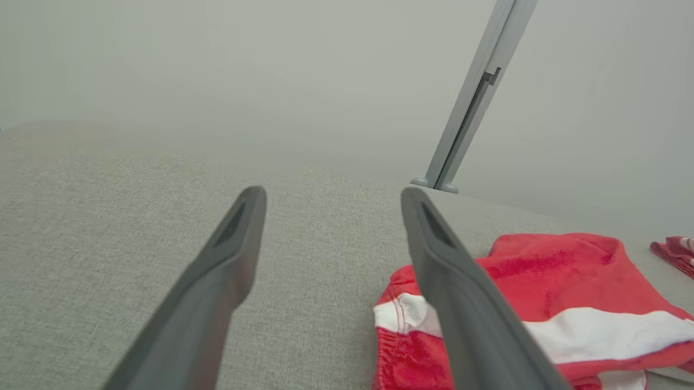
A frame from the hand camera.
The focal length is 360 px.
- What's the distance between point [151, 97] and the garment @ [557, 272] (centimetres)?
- ~75.7 centimeters.
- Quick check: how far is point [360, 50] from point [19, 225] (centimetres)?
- ~55.9 centimeters.
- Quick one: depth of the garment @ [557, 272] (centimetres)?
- ~28.1 centimeters.
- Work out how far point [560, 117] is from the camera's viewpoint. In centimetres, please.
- ~70.9 centimeters.
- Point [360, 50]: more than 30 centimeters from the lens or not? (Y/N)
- Y.
